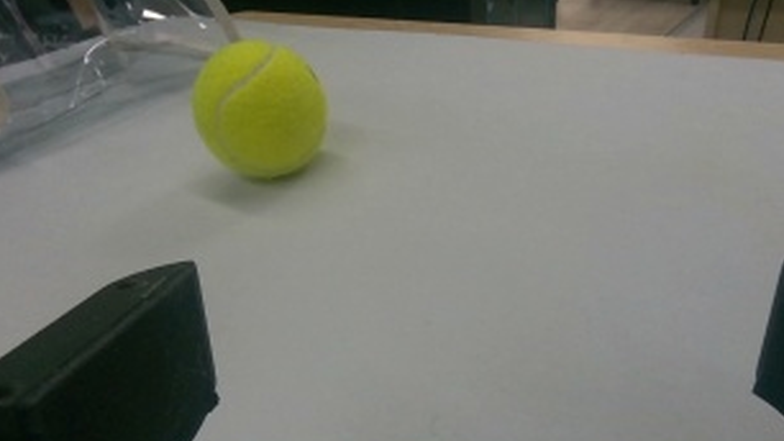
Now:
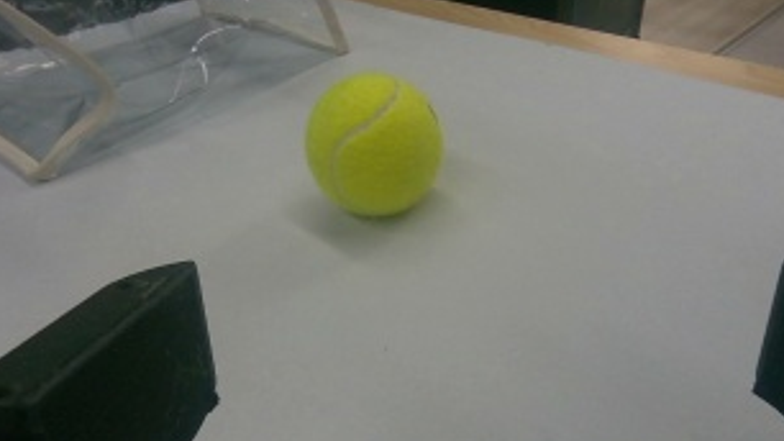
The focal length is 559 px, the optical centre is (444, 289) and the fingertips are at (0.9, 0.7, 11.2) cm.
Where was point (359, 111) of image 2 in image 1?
[237, 70]
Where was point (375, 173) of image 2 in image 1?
[259, 126]
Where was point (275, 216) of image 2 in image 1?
[174, 192]
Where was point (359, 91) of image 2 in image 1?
[236, 53]
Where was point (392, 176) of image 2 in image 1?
[276, 129]
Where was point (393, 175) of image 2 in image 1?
[277, 128]
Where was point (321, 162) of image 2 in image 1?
[207, 124]
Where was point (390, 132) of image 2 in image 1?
[268, 86]
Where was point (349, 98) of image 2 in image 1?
[227, 60]
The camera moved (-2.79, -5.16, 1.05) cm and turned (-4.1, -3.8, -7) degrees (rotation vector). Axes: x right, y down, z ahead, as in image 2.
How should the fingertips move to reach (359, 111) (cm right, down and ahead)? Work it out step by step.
Match in image 1: (237, 70)
Lens distortion: small
With the camera's turn undone = (237, 70) rotated by (4.1, 3.8, 7) degrees = (303, 6)
Disparity in y = 6 - 111 = -105 px
Pixels from centre = 6 - 289 = -283 px
Depth = (focal length * move down - pixels from centre * move ahead) / disparity = (559 * (-5.16) - (-283) * 1.05) / (-105) = (-2884.44 - (-297.15)) / (-105) = -2587.29 / (-105) = 24.6 cm
Right of the camera = (x - centre x) * depth / focal length = (359 - 444) * 24.6 / 559 = -3.7 cm
Down from the camera = (y - centre y) * depth / focal length = (111 - 289) * 24.6 / 559 = -7.8 cm
Offset = (right, down, depth) - fingertips = (-3.7, -7.8, 24.6) - (0.9, 0.7, 11.2) = (-4.6, -8.5, 13.4) cm
Between the fingers? no
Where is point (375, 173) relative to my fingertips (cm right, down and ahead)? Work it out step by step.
Match in image 1: (259, 126)
Lens distortion: small
With the camera's turn undone = (259, 126) rotated by (4.1, 3.8, 7) degrees = (319, 66)
Disparity in y = 66 - 173 = -107 px
Pixels from centre = 66 - 289 = -223 px
Depth = (focal length * move down - pixels from centre * move ahead) / disparity = (559 * (-5.16) - (-223) * 1.05) / (-107) = (-2884.44 - (-234.15)) / (-107) = -2650.29 / (-107) = 24.8 cm
Right of the camera = (x - centre x) * depth / focal length = (375 - 444) * 24.8 / 559 = -3.1 cm
Down from the camera = (y - centre y) * depth / focal length = (173 - 289) * 24.8 / 559 = -5.1 cm
Offset = (right, down, depth) - fingertips = (-3.1, -5.1, 24.8) - (0.9, 0.7, 11.2) = (-4.0, -5.8, 13.6) cm
Between the fingers? no
